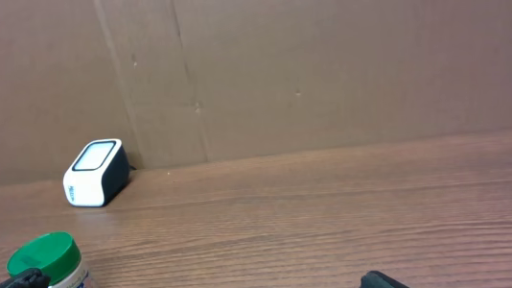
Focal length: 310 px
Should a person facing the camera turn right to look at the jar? yes
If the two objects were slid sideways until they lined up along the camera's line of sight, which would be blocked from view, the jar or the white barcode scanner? the white barcode scanner
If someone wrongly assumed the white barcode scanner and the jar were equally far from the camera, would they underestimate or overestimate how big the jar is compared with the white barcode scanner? overestimate
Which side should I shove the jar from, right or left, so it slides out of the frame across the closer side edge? right
